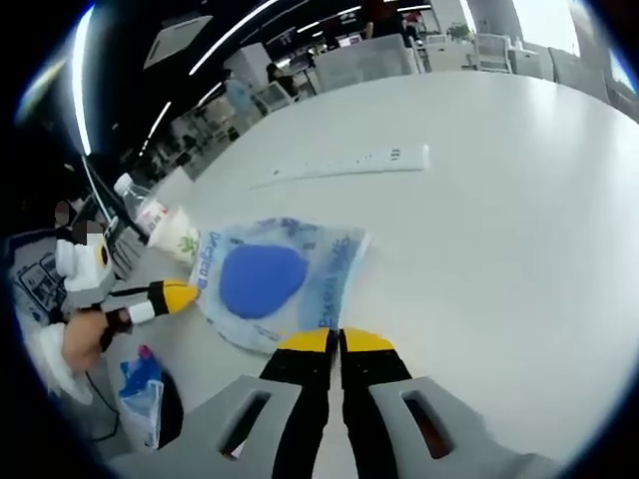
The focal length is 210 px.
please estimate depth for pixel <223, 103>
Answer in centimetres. 369.0 cm from the camera.
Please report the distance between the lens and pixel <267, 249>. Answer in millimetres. Estimated at 205 mm.
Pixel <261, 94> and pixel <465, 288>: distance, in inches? Just about 125.3 in.
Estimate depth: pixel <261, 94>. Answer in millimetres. I'd say 2366 mm.
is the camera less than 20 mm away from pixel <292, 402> no
